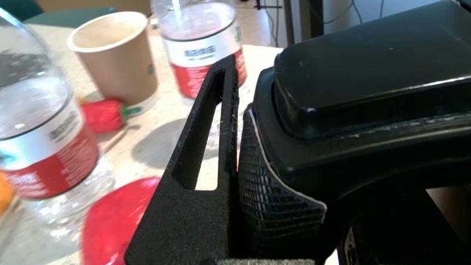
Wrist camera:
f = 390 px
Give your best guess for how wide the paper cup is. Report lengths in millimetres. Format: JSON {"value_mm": 65}
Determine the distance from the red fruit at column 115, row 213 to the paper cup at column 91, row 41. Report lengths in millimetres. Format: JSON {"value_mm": 229}
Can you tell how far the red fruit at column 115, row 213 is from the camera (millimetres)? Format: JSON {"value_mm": 232}
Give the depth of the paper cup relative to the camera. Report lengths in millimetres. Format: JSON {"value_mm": 404}
